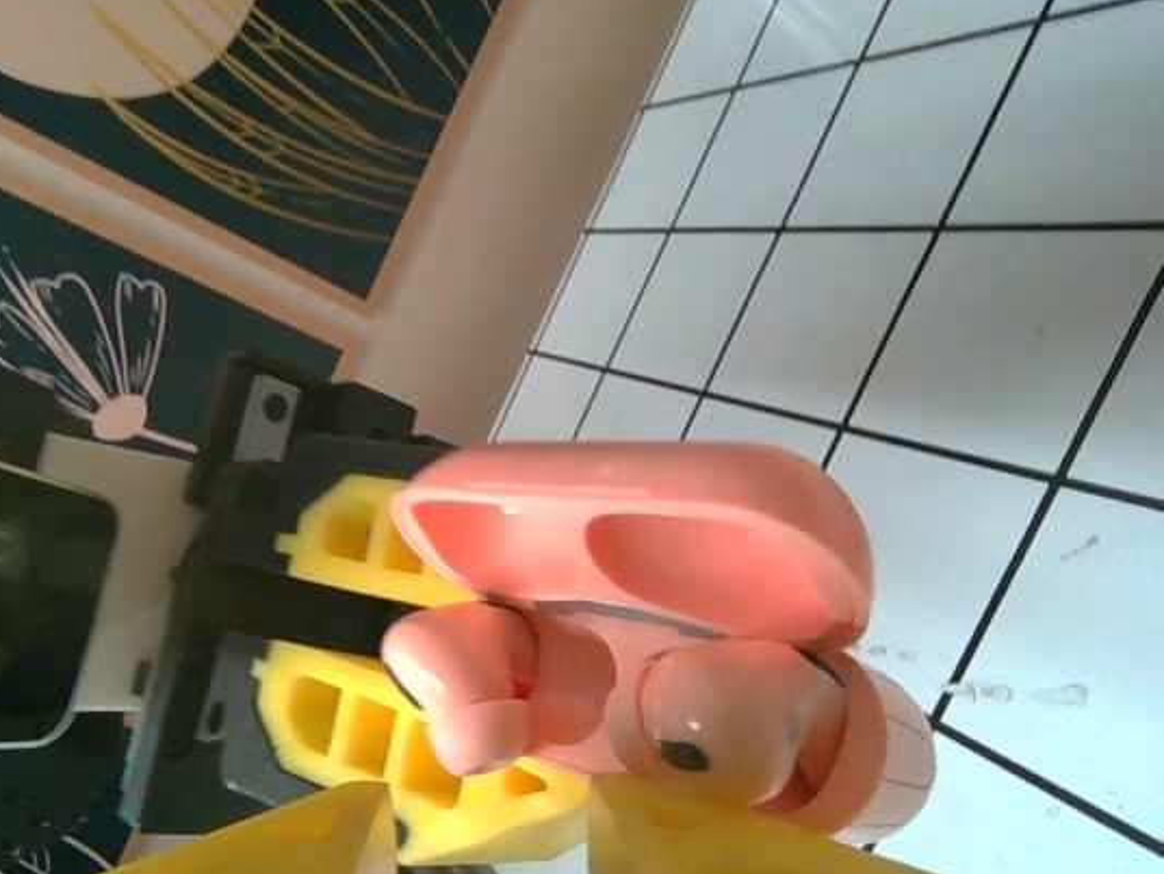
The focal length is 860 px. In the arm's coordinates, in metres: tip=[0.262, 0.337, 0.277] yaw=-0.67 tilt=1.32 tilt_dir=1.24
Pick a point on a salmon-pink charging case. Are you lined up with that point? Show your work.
Salmon-pink charging case: at (733, 538)
Where the gripper would land if lowered straight down: right of the image
Error right in the image: about 0.035 m (measured parallel to the ground, though from here the point appears left of the landing spot)
Error up in the image: about 0.020 m
Image right, in the arm's axes = (cos(yaw), sin(yaw)) = (cos(-0.67), sin(-0.67)) = (0.784, -0.621)
Image up, in the arm's axes = (-sin(yaw), cos(yaw)) = (0.621, 0.784)
Move = error right * image right + error up * image up = 0.035 * (0.784, -0.621) + 0.020 * (0.621, 0.784) = (0.040, -0.006) m
New position = tip + move = (0.262, 0.337) + (0.040, -0.006) = (0.302, 0.331) m
Length of the move = sqrt(0.040^2 + (-0.006)^2) = 0.040 m
Lined up (within 0.02 m)? 0.040 >= 0.02, so no
